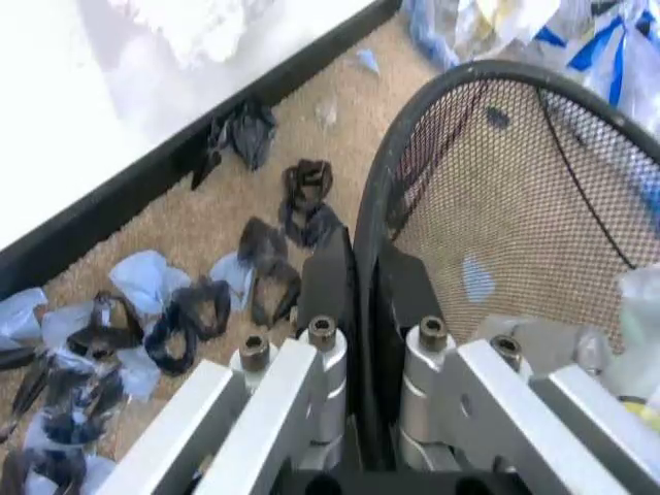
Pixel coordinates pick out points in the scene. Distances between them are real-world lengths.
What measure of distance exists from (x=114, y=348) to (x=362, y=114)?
0.429m

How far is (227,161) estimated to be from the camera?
0.433 m

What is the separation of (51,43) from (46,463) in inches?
9.13

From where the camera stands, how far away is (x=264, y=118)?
0.454 m

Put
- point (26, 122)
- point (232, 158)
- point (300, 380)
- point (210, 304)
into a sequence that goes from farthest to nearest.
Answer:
1. point (232, 158)
2. point (210, 304)
3. point (26, 122)
4. point (300, 380)

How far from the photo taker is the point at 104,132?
0.940 ft

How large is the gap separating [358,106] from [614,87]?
1.820 feet

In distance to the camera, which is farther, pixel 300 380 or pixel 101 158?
pixel 101 158

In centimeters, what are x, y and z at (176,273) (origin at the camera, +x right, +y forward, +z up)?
(-15.8, 35.3, -1.9)

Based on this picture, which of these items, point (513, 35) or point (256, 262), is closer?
point (256, 262)

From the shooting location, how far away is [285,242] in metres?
0.417

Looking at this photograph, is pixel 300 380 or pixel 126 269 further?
pixel 126 269

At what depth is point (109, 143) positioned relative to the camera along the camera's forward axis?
29.7cm

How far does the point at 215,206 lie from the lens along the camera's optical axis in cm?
40.6

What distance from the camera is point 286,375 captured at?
7.3cm

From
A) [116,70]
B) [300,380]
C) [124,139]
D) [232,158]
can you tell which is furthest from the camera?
[232,158]

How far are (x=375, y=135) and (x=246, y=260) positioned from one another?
281 millimetres

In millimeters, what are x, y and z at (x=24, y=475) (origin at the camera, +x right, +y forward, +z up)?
(-228, 254, -128)

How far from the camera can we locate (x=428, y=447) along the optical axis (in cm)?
9.1

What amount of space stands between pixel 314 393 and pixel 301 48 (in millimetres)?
481

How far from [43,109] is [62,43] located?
38 mm

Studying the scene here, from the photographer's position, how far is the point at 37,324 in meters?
0.285

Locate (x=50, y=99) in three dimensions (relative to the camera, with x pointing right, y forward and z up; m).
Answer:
(-0.194, 0.234, 0.079)
